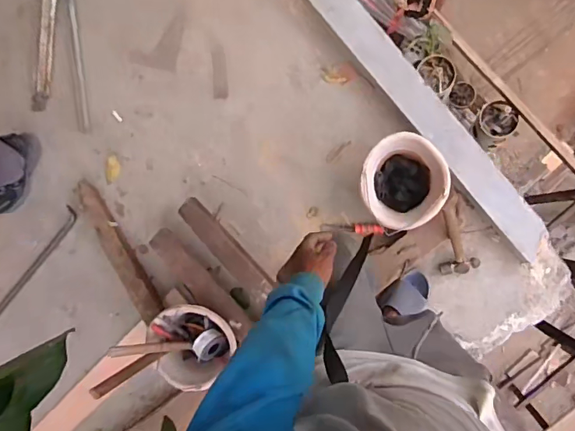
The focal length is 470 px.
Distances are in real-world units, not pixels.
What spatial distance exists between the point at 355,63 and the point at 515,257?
30.68 inches

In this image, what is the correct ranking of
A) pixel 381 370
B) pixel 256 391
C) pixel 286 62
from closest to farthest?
pixel 256 391 < pixel 381 370 < pixel 286 62

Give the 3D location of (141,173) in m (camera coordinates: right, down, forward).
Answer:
(-0.469, -0.137, 1.620)

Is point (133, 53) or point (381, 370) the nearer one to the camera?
point (381, 370)

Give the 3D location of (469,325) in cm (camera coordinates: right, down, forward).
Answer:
(56.8, 34.5, 138.8)

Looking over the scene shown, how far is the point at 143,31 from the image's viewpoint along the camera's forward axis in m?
1.628

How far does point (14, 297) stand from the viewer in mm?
1709

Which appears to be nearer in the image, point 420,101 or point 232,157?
point 420,101

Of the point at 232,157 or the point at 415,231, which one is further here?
the point at 232,157

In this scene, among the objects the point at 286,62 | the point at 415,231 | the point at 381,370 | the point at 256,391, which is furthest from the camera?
the point at 286,62

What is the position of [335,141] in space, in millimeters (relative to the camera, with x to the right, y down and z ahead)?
(159, -239, 1512)

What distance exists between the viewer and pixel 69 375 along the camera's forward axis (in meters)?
1.644

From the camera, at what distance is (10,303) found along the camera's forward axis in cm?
171.0

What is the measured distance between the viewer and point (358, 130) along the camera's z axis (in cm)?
148.3

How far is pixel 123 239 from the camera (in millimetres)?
1606

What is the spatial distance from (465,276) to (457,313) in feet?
0.398

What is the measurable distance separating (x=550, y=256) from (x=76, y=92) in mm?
1631

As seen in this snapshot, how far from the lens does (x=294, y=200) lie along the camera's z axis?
1.534 metres

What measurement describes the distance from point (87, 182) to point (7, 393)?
4.712 ft

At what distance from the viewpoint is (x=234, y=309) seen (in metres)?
1.471

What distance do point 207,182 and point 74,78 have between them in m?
0.576

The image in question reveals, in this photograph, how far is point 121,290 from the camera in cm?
168.0

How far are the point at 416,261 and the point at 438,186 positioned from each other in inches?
9.52
